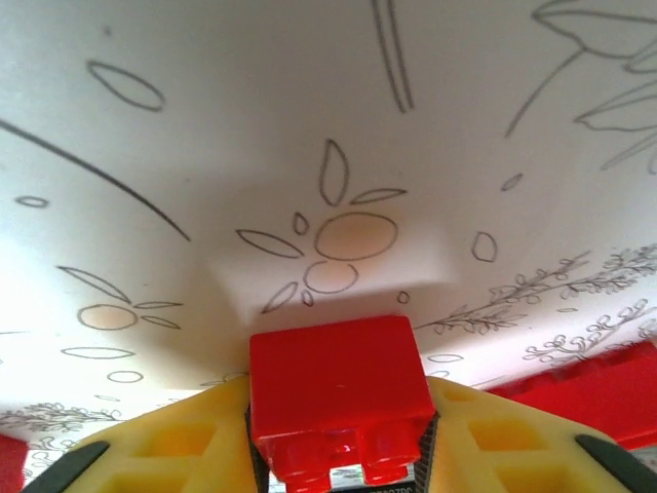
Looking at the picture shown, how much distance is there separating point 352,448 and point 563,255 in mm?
54

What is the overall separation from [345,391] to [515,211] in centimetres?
4.2

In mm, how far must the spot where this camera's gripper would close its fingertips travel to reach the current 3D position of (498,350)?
45

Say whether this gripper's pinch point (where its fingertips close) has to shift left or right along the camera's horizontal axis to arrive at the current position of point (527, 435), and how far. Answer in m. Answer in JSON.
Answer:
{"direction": "right", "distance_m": 0.030}

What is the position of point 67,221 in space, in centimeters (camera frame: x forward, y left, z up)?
(4.8, 3.2, 0.3)

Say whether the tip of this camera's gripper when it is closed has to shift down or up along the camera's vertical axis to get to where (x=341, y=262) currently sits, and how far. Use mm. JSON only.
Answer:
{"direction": "up", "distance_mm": 32}

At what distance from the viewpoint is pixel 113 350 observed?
0.239 feet

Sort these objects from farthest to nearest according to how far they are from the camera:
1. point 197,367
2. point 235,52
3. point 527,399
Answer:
point 527,399, point 197,367, point 235,52

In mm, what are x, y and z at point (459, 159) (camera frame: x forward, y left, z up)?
(52, -17, 11)

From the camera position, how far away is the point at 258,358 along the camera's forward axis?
7.5 centimetres

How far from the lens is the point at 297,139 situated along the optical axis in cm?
4.5

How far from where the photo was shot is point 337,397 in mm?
71

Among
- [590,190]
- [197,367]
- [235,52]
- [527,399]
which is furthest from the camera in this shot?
[527,399]

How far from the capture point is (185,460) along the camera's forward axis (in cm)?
5.8

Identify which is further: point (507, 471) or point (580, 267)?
point (580, 267)

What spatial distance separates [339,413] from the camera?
0.070 meters

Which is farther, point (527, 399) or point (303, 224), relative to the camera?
point (527, 399)

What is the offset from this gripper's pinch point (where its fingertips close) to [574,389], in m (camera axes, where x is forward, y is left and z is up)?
(0.029, -0.073, -0.010)

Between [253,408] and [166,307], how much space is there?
0.075 ft

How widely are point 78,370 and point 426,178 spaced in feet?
0.239

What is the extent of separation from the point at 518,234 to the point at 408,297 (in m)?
0.023

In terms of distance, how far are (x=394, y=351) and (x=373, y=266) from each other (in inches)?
0.77

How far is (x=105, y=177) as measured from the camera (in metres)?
0.045

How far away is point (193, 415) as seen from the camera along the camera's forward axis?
71mm

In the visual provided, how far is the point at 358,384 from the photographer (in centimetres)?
7.3

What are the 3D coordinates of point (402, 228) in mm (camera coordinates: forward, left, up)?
(61, -11, 3)
